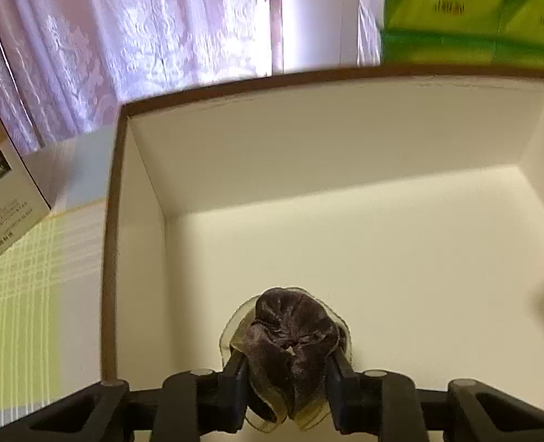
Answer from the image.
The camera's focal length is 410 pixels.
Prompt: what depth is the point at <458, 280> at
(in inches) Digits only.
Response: 11.0

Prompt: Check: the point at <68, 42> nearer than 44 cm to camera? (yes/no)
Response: no

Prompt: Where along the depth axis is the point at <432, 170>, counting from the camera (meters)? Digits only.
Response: 0.336

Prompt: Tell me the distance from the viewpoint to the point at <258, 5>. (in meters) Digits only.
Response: 1.116

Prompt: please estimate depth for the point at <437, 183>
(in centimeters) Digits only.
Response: 33.8

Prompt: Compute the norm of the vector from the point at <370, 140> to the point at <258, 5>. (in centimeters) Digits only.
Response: 101.5

